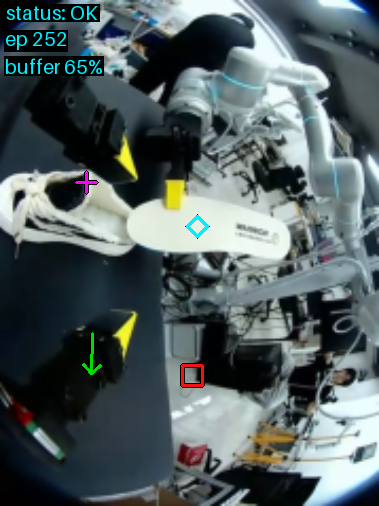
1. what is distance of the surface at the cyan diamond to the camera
Approx. 24.5 centimetres
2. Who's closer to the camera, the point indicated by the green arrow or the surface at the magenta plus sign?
The point indicated by the green arrow
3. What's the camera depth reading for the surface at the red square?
Approx. 125.4 centimetres
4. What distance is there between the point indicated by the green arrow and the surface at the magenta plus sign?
Approx. 18.2 centimetres
